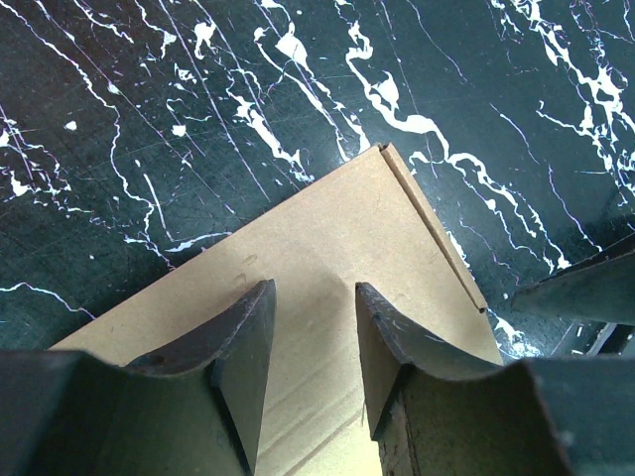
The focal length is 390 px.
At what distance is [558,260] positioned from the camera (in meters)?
0.262

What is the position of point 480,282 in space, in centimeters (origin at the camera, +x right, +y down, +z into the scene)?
(10.2, 2.6, 24.3)

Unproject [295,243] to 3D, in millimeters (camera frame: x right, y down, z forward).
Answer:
(-10, 1, 158)

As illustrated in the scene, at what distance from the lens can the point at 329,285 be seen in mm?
159

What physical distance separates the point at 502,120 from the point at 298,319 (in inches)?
7.92

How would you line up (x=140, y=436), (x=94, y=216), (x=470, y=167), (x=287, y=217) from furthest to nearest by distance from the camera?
(x=470, y=167)
(x=94, y=216)
(x=287, y=217)
(x=140, y=436)

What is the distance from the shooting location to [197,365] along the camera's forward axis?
6.7 cm

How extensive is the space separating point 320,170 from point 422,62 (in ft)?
0.329

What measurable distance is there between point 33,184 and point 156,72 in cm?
8.0

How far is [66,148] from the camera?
18.1 cm

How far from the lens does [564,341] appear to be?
0.269 metres

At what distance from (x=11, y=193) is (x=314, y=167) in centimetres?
14.5

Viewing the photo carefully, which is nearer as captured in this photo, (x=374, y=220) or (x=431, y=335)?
(x=431, y=335)

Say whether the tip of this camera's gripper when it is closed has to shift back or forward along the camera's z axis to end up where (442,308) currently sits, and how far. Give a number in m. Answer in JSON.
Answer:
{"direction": "forward", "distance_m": 0.023}

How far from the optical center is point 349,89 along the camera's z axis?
0.226 m

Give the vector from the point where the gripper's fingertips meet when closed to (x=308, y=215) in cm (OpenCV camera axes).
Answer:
(-0.3, -3.0, 1.2)

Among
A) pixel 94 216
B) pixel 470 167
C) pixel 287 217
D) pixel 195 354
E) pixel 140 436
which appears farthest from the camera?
pixel 470 167

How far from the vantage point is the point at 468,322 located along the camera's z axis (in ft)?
0.577

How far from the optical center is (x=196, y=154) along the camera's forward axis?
0.651ft

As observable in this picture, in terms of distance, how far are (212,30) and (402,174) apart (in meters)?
0.131

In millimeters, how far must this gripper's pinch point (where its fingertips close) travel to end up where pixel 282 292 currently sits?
14

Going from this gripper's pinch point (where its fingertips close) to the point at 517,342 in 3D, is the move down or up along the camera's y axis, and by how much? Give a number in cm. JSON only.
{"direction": "down", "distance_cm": 4.6}

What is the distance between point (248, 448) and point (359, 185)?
0.363 ft

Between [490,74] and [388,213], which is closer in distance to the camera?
[388,213]

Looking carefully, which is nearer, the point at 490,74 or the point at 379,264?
the point at 379,264

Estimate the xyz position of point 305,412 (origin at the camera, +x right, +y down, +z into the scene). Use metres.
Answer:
(-0.005, 0.068, 0.153)

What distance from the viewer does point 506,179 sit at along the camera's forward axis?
255 millimetres
